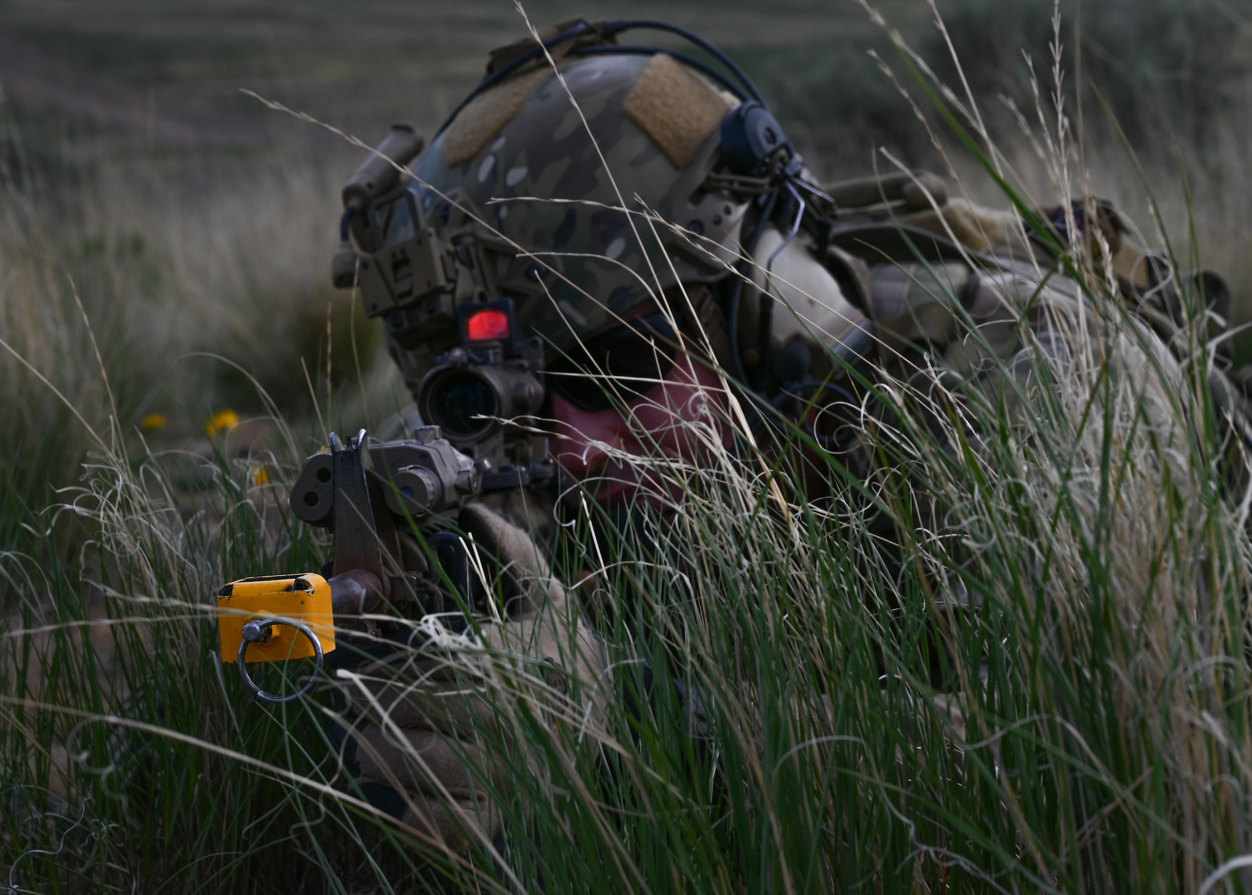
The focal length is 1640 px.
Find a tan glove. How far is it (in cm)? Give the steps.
Pixel: (477, 694)
Opposite edges: (402, 820), (549, 572)
Size in pixels = sqrt((549 - 402)**2 + (820 - 572)**2) = 288 px
Real size ~ 13.8 cm
Distance = focal length * real size / size in pixels = 1640 * 13.8 / 288 = 78.6 cm
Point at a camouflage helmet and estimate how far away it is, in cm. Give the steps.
Pixel: (569, 193)
Opposite edges: (348, 284), (765, 111)
Size in pixels = sqrt((765 - 348)**2 + (284 - 111)**2) = 451 px
Real size ~ 32.2 cm
Distance = focal length * real size / size in pixels = 1640 * 32.2 / 451 = 117.1 cm
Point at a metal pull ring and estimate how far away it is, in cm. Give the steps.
Pixel: (260, 637)
Opposite edges: (251, 619), (304, 693)
Size in pixels = sqrt((304 - 251)**2 + (693 - 619)**2) = 91 px
Real size ~ 3.9 cm
Distance = focal length * real size / size in pixels = 1640 * 3.9 / 91 = 70.3 cm
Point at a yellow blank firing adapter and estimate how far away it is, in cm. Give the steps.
Pixel: (275, 623)
Opposite edges: (221, 637), (332, 609)
Size in pixels = sqrt((332 - 221)**2 + (637 - 609)**2) = 114 px
Real size ~ 4.9 cm
Distance = focal length * real size / size in pixels = 1640 * 4.9 / 114 = 70.5 cm
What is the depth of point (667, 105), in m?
1.184
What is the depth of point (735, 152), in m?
1.155
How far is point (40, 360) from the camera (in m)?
1.455
